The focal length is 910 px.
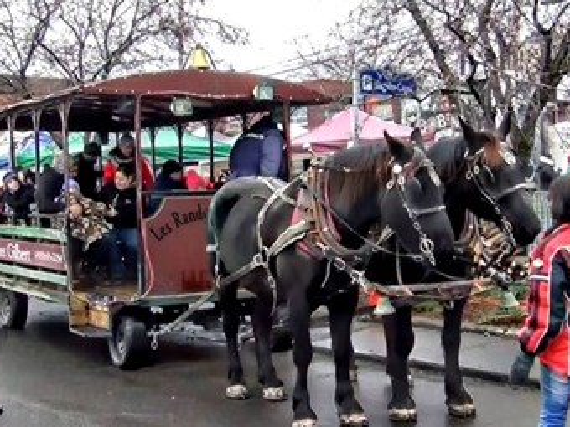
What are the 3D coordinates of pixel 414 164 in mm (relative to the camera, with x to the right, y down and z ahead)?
(828, -310, 5809)

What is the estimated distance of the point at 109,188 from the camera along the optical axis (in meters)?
10.1

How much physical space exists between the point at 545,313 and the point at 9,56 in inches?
667

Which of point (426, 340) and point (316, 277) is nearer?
point (316, 277)

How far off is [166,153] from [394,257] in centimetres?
850

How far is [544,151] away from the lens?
1235 cm

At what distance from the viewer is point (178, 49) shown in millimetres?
19060

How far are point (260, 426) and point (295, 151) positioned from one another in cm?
1186

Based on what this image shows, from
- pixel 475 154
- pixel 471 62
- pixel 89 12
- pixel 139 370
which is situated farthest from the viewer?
pixel 89 12

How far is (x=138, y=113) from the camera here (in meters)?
8.59

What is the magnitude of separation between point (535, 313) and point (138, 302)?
4799 millimetres

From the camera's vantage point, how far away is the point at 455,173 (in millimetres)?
6123

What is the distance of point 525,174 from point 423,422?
6.36 ft

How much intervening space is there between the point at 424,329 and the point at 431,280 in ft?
13.2

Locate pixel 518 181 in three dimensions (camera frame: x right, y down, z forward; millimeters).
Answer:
(1516, -206, 5909)

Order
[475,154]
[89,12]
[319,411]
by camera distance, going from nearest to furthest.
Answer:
[475,154] → [319,411] → [89,12]

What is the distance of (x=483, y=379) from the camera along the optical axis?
8.09 metres

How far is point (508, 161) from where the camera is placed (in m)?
5.93

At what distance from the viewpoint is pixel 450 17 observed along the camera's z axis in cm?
1024

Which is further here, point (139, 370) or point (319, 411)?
point (139, 370)

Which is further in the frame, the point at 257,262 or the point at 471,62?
the point at 471,62

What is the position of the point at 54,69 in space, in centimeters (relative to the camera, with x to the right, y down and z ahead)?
(-495, -309, 1955)

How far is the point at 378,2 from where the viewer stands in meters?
11.0
